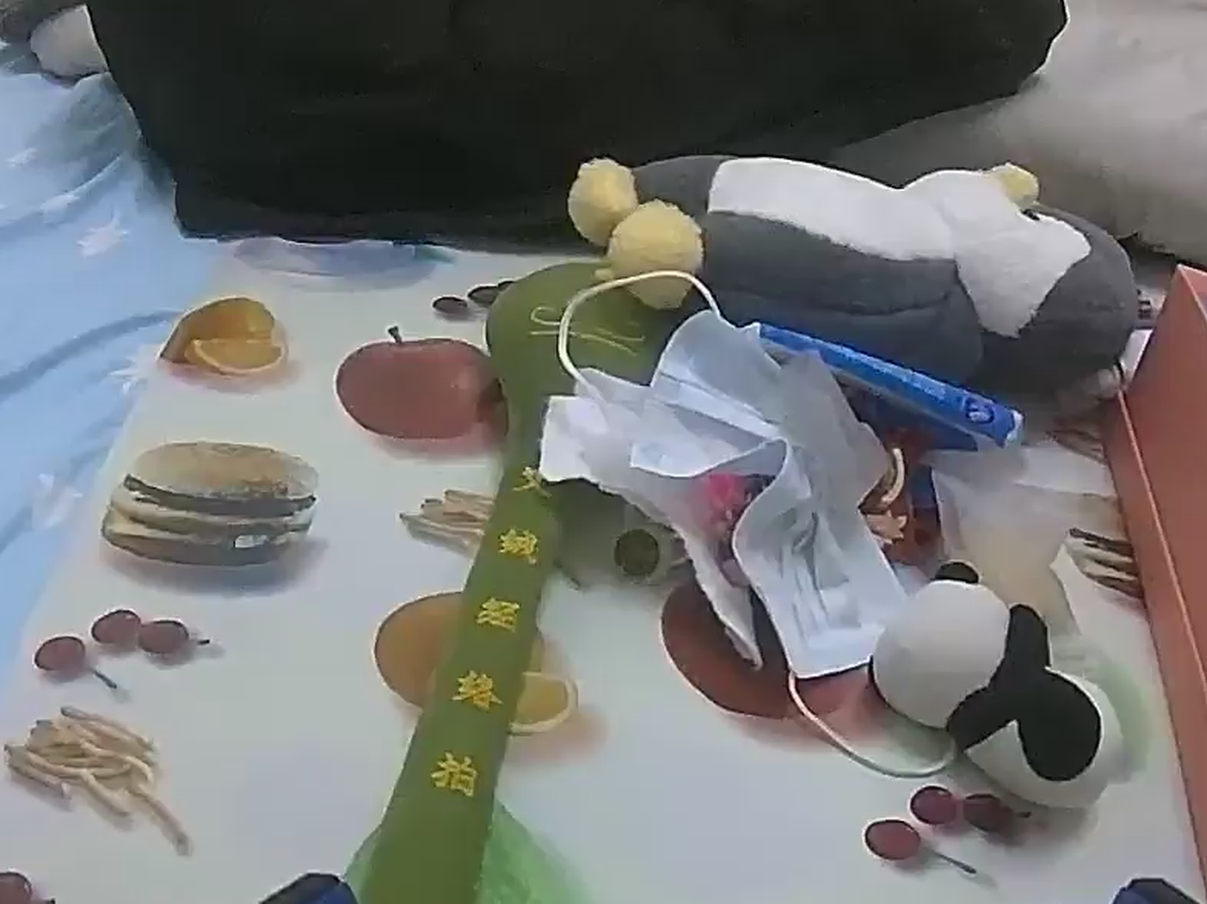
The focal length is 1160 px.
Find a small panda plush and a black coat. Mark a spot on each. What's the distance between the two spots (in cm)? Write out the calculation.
Small panda plush: pixel (964, 664), depth ≈ 43.2 cm
Black coat: pixel (366, 13), depth ≈ 59.7 cm
Gap in the image plane ≈ 49.0 cm
Depth gap = 59.7 − 43.2 = 16.5 cm
Distance = √(gap in the image plane² + depth gap²) = √(49.0² + 16.5²) = 51.7 cm
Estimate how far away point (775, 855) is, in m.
0.402
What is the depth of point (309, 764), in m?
0.387
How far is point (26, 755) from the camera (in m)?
0.356
